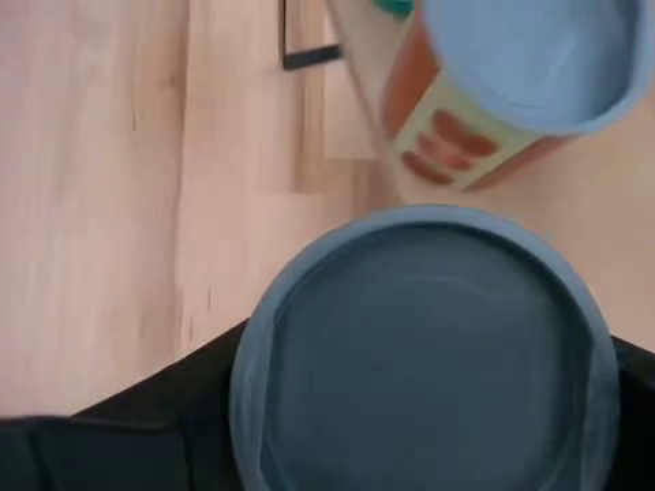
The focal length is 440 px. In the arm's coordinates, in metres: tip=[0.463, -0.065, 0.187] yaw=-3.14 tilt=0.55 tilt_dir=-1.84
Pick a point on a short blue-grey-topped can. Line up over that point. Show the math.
Short blue-grey-topped can: pixel (423, 375)
Where the gripper would land: (408, 322)
Offset right in the image ≈ -0.005 m, ignoring height (the point only appears right of the landing spot because of the viewpoint)
Offset up in the image ≈ -0.010 m
Image right, in the arm's axes = (cos(yaw), sin(yaw)) = (cos(-3.14), sin(-3.14)) = (-1.000, -0.002)
Image up, in the arm's axes = (-sin(yaw), cos(yaw)) = (0.002, -1.000)
Move = offset right × image right + offset up × image up = -0.005 × (-1.000, -0.002) + (-0.010) × (0.002, -1.000) = (0.005, 0.010) m
Target = tip + move = (0.463, -0.065) + (0.005, 0.010) = (0.468, -0.055) m
Distance to move = √(0.005² + 0.010²) = 0.011 m
Already lined up (within 0.02 m)? 0.011 < 0.02, so yes
